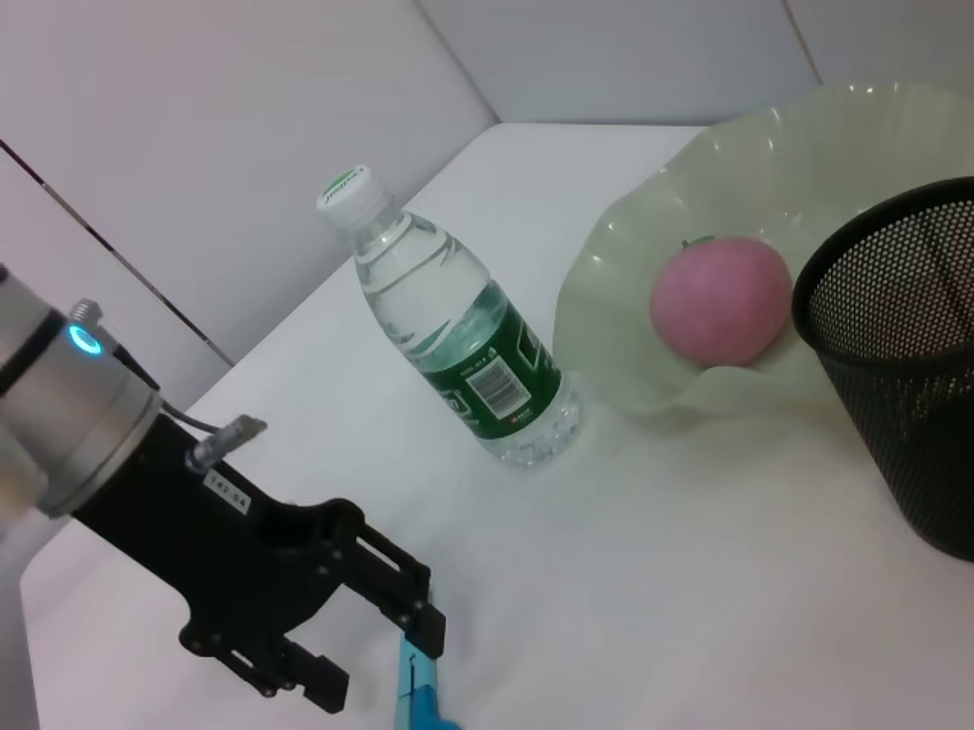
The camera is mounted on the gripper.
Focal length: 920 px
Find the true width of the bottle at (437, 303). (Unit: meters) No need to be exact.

0.06 m.

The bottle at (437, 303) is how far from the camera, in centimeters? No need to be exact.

44 cm.

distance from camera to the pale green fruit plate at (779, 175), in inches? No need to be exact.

20 in.

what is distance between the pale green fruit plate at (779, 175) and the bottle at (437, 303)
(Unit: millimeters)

206 mm.

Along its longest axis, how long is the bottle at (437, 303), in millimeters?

179 mm.

